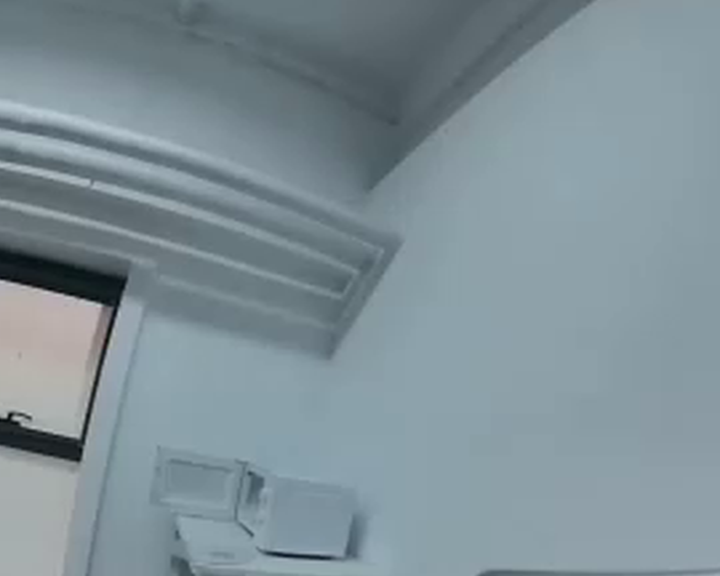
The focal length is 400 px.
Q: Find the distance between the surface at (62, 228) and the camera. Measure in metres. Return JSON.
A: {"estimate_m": 1.59}
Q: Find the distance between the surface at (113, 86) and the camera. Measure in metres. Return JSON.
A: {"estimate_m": 1.77}
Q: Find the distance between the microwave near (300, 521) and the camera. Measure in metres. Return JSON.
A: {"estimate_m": 1.06}
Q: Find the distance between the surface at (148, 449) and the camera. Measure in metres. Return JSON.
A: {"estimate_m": 1.46}
